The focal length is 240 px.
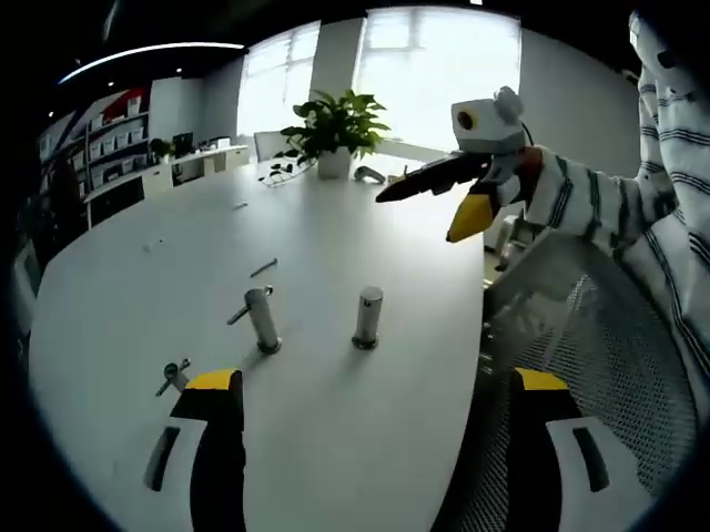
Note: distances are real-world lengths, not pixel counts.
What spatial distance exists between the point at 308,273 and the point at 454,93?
8.039 ft

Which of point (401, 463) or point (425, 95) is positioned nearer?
point (401, 463)

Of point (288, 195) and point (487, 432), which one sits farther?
point (288, 195)

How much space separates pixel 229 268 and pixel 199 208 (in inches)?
14.18

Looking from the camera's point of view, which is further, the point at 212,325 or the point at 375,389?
the point at 212,325

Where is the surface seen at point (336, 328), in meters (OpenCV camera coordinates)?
(-0.038, 0.062, 0.246)

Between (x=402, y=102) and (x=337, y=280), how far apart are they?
249.7 centimetres

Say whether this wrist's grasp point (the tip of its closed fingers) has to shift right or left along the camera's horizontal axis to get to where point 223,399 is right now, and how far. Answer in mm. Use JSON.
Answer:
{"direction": "left", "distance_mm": 62}

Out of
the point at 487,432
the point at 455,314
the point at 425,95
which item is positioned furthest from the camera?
the point at 425,95

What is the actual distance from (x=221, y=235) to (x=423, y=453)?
0.467 m

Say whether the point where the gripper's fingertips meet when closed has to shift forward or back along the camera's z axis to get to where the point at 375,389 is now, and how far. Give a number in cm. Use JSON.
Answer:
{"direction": "forward", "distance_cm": 7.5}

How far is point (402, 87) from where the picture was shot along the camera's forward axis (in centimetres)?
191.9

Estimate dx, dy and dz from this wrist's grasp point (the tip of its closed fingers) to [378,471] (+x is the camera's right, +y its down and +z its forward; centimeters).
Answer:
(0.2, 9.0, 1.2)

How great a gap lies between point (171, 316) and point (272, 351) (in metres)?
0.153

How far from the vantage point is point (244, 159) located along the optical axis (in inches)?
105.19

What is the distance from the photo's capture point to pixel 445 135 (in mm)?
2025

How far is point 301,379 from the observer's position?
0.617ft

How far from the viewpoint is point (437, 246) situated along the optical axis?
0.443m

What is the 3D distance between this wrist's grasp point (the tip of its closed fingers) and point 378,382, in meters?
0.092

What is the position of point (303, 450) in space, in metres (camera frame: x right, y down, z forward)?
(-0.052, 0.135, 0.134)

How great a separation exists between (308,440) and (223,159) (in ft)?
11.300

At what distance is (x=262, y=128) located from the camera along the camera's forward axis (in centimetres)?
294.8

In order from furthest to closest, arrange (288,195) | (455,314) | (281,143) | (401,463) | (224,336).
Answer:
(281,143) > (288,195) > (455,314) > (224,336) > (401,463)

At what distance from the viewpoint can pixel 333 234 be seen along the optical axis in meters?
0.434

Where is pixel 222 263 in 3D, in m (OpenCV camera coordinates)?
(-0.234, -0.012, 0.316)

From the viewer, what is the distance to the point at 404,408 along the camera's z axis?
0.177 meters

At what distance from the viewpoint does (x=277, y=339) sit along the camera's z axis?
211 millimetres
